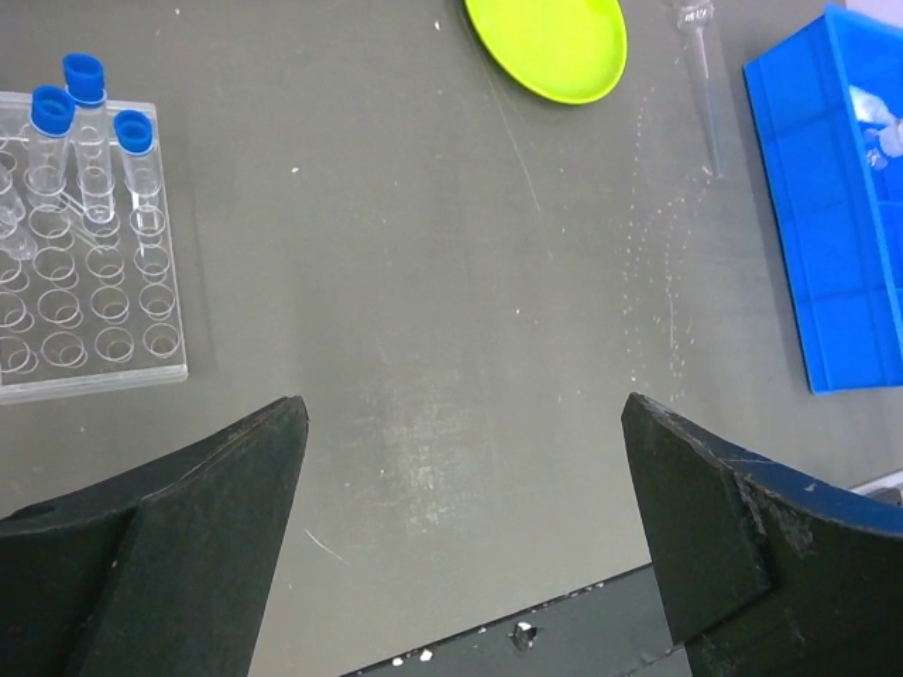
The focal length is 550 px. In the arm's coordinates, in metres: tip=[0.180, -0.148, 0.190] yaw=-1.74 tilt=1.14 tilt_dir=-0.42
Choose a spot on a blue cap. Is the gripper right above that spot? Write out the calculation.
Blue cap: pixel (51, 105)
Going straight down, the gripper lands at: (314, 434)
Gap right in the image: about -0.121 m
Gap up in the image: about 0.113 m
Image right, in the arm's axes = (cos(yaw), sin(yaw)) = (cos(-1.74), sin(-1.74)) = (-0.168, -0.986)
Image up, in the arm's axes = (-sin(yaw), cos(yaw)) = (0.986, -0.168)
Move = gap right * image right + gap up * image up = -0.121 * (-0.168, -0.986) + 0.113 * (0.986, -0.168) = (0.132, 0.100) m
Target = tip + move = (0.180, -0.148) + (0.132, 0.100) = (0.312, -0.048) m
Distance to move = sqrt(0.132^2 + 0.100^2) = 0.166 m
Lined up (within 0.02 m)? 0.166 >= 0.02, so no
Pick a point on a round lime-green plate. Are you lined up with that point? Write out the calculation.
Round lime-green plate: pixel (562, 48)
Going straight down, the gripper lands at: (314, 434)
Gap right in the image: about 0.173 m
Gap up in the image: about 0.301 m
Image right, in the arm's axes = (cos(yaw), sin(yaw)) = (cos(-1.74), sin(-1.74)) = (-0.168, -0.986)
Image up, in the arm's axes = (-sin(yaw), cos(yaw)) = (0.986, -0.168)
Move = gap right * image right + gap up * image up = 0.173 * (-0.168, -0.986) + 0.301 * (0.986, -0.168) = (0.268, -0.221) m
Target = tip + move = (0.180, -0.148) + (0.268, -0.221) = (0.448, -0.369) m
Distance to move = sqrt(0.268^2 + (-0.221)^2) = 0.347 m
Lined up (within 0.02 m)? 0.347 >= 0.02, so no
